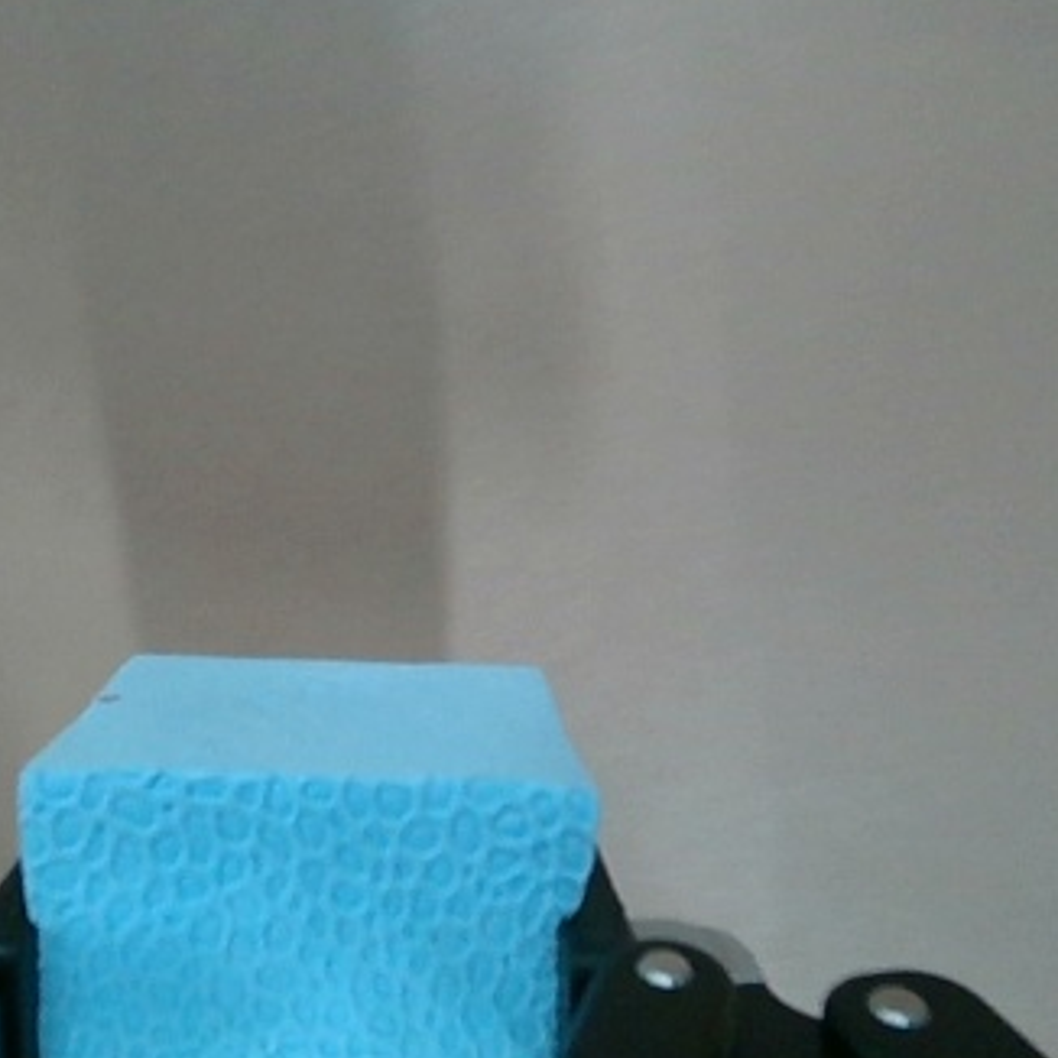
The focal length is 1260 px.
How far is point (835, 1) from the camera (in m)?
0.244
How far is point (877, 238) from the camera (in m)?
0.247
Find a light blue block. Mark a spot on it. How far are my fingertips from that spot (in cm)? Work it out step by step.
Where the fingertips would meet: pixel (320, 911), depth ≈ 16.4 cm
Light blue block: pixel (306, 874), depth ≈ 12.0 cm
Forward = object depth − fingertip depth = 12.0 − 16.4 = -4.4 cm
Right of the fingertips ≈ 0.1 cm
Down from the fingertips ≈ -2.0 cm
Total distance = √(forward² + right² + down²) = √((-4.4)² + 0.1² + (-2.0)²) = 4.8 cm
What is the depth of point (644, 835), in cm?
25.7
